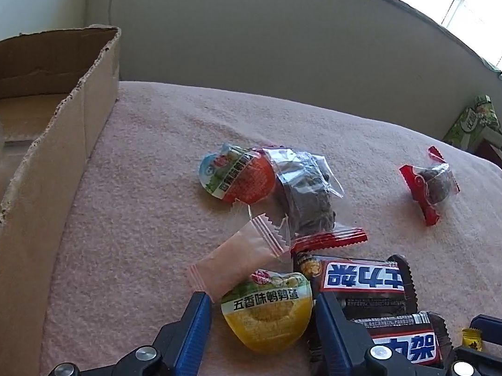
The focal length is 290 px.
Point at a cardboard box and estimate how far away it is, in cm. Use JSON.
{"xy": [49, 82], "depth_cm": 17.6}
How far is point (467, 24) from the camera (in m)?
1.095
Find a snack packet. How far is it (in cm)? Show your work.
Position in the image: (269, 309)
Edges: (249, 278), (296, 339)
Span in the image = sqrt((296 - 249)**2 + (339 - 278)**2) = 77 px
Physical span ~ 3.4 cm
Distance = focal length * physical span / span in the image = 290 * 3.4 / 77 = 12.8 cm
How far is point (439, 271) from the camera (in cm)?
18.4
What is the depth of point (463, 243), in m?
0.213
